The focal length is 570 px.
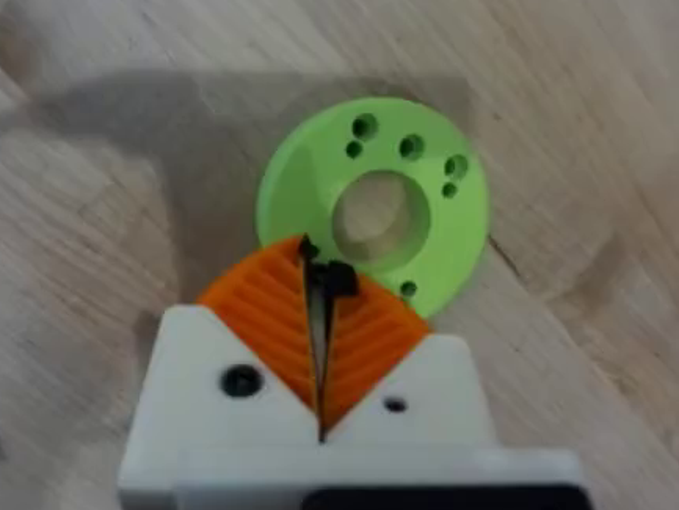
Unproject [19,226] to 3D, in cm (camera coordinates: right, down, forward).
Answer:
(-11.1, -1.0, 19.4)

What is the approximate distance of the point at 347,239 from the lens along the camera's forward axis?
0.23 metres

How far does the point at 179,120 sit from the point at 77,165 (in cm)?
3.9

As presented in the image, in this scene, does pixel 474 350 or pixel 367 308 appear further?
pixel 474 350

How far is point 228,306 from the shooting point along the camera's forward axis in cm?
16.8

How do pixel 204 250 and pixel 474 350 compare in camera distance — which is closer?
pixel 204 250

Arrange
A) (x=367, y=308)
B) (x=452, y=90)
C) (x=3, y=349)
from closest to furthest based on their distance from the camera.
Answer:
1. (x=367, y=308)
2. (x=3, y=349)
3. (x=452, y=90)

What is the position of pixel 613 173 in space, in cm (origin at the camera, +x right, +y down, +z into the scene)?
(11.9, -3.6, 25.4)

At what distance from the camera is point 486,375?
0.26 meters

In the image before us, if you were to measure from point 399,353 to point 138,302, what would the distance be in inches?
4.04

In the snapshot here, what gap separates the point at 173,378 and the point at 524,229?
0.17 metres

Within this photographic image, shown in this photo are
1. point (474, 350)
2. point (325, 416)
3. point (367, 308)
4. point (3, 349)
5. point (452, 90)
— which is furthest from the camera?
point (474, 350)

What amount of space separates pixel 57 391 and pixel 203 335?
0.09 meters

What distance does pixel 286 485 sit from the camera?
0.345 feet

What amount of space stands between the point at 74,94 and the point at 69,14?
1.03 inches

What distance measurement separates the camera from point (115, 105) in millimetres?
194

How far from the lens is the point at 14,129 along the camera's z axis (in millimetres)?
187

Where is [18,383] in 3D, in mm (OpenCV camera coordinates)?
(-117, 47, 204)

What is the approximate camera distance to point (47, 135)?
0.19m

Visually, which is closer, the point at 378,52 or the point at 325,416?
the point at 325,416

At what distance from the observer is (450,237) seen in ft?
0.73

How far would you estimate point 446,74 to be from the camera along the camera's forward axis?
0.738 feet

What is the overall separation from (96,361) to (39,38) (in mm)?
115
